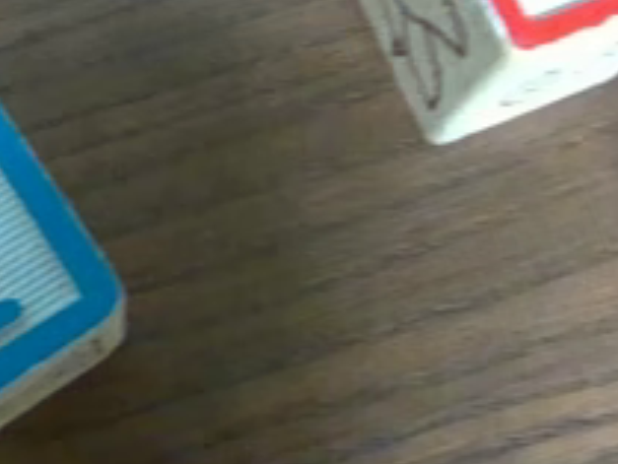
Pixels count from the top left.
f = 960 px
**Question:** What's the camera's distance to the spot at pixel (368, 1)? Use cm. A rough figure will do.
**Answer:** 14

**Question:** what is distance of the spot at pixel (75, 161) to the camera
Use cm. A rough figure will do.
**Answer:** 13

**Question:** Compute the depth of the spot at pixel (521, 19) in camera coordinates. Use cm. A rough figure will do.
**Answer:** 11

**Question:** What is the distance between the spot at pixel (521, 19) and the spot at pixel (368, 1), measured point to point? Use cm. A rough figure will do.
**Answer:** 3

**Question:** For the log: distance between the spot at pixel (116, 232) and the spot at pixel (329, 273)? Use cm. A rough figure will do.
**Answer:** 3

